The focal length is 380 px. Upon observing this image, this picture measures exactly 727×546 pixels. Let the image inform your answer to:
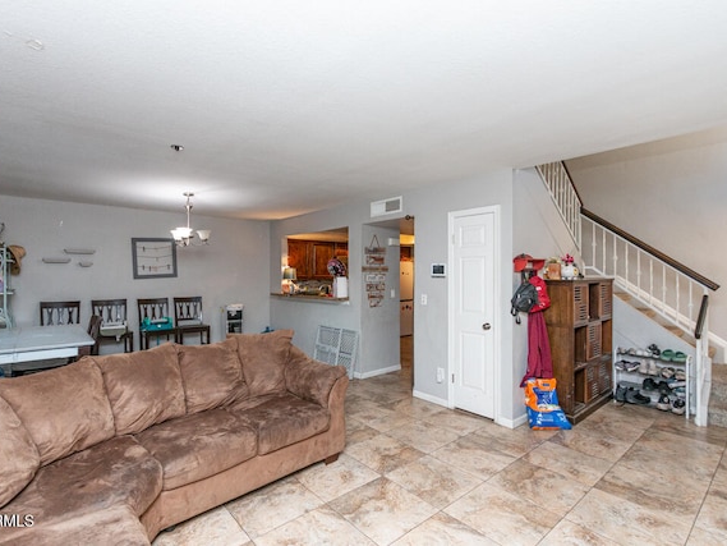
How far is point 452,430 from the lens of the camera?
3.60 m

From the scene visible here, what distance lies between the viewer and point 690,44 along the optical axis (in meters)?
1.69

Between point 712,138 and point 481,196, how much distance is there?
10.6 feet

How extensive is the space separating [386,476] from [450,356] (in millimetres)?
1724

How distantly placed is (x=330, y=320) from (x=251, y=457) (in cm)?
335

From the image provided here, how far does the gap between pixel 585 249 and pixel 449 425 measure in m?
3.55

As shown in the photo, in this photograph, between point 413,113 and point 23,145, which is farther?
point 23,145

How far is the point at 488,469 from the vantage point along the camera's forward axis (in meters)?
2.87

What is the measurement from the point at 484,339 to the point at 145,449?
9.97ft

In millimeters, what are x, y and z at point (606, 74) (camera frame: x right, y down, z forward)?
(1204, -985, 1951)

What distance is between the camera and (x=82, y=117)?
7.61 ft

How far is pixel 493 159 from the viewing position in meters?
3.35

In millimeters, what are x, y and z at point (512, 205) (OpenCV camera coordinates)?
(1394, -635, 3640)

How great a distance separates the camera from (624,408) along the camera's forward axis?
418 centimetres

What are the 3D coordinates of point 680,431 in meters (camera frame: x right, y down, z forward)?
(2.86, 1.43, 3.57)

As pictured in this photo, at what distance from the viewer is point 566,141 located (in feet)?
9.64

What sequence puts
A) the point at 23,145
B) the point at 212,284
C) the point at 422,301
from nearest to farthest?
1. the point at 23,145
2. the point at 422,301
3. the point at 212,284

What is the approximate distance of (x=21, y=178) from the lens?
3775 millimetres

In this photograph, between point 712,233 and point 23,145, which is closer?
point 23,145

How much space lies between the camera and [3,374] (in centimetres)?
364

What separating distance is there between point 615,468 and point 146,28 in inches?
153

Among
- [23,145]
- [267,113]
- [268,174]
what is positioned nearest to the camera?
[267,113]
